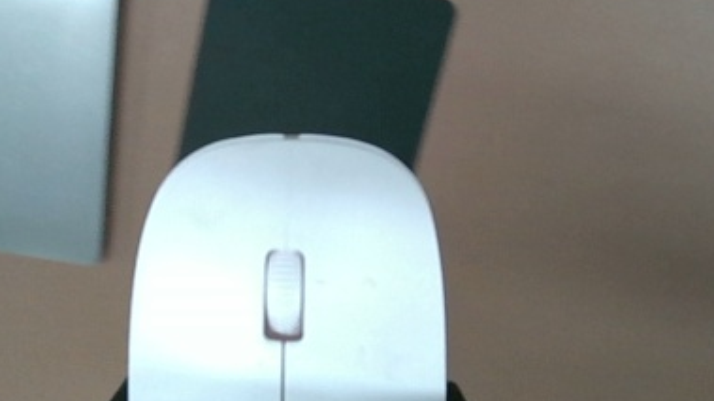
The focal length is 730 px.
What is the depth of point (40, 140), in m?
0.507
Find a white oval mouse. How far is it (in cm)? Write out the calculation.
Pixel: (287, 368)
Opposite edges: (129, 369), (445, 369)
Apparent size = 445 - 129 = 316 px
Real size ≈ 5.9 cm
Distance from the camera = focal length * real size / apparent size = 730 * 5.9 / 316 = 13.6 cm
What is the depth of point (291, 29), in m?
0.488
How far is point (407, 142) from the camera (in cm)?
50.3
